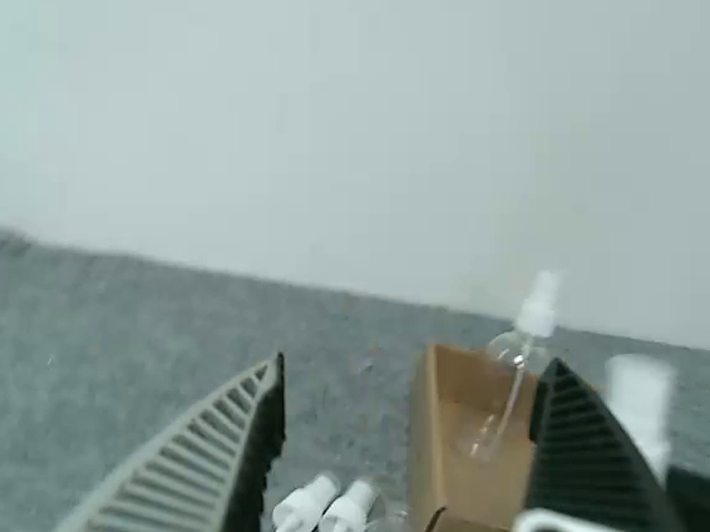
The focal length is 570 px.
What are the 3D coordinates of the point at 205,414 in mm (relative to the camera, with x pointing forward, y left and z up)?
(102, 27, -27)

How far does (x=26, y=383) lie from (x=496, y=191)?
19.47 inches

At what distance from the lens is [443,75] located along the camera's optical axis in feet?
1.876

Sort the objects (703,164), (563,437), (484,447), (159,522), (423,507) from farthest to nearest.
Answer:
1. (703,164)
2. (484,447)
3. (423,507)
4. (563,437)
5. (159,522)

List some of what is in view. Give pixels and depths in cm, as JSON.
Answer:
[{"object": "pale wall", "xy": [324, 123], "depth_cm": 59.1}]

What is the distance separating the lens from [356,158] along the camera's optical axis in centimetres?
61.3

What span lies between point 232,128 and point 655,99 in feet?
1.430

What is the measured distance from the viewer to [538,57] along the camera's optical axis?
0.566 m

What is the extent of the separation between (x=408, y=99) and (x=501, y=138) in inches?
4.36

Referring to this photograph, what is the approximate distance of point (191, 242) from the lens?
64.8 cm

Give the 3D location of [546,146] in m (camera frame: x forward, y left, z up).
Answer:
(0.616, -0.206, 0.129)

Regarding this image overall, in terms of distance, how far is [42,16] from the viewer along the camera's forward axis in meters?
0.511

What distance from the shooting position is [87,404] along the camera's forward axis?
43.9 centimetres

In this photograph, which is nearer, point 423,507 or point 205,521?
point 205,521

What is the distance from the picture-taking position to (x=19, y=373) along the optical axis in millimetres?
452

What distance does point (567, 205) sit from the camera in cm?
65.2

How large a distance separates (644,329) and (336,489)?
505mm

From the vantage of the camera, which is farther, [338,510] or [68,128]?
[68,128]
